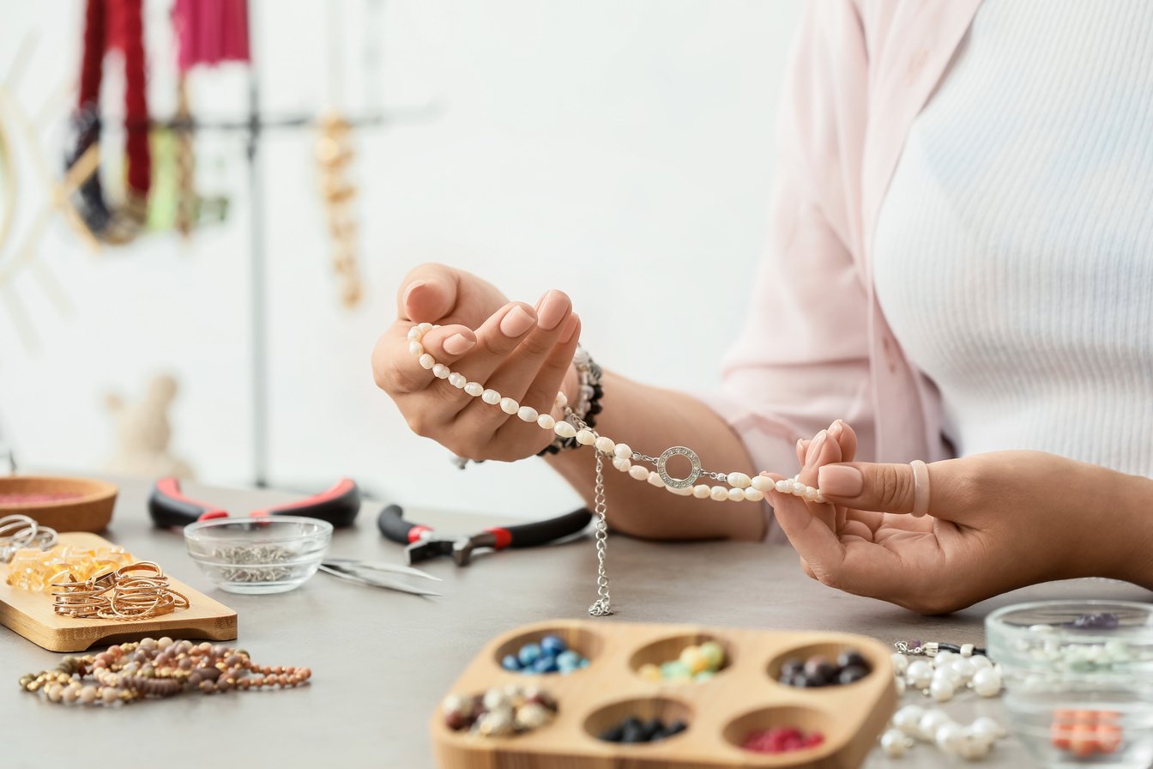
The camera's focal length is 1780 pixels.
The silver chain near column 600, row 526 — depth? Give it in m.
0.888 meters
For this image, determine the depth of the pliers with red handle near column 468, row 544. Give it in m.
0.963 meters
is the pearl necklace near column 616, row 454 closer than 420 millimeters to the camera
No
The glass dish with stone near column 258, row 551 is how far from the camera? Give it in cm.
88.4 centimeters
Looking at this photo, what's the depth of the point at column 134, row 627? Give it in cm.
78.7 centimeters
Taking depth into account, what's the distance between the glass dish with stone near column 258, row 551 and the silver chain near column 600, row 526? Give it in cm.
17.0 centimeters
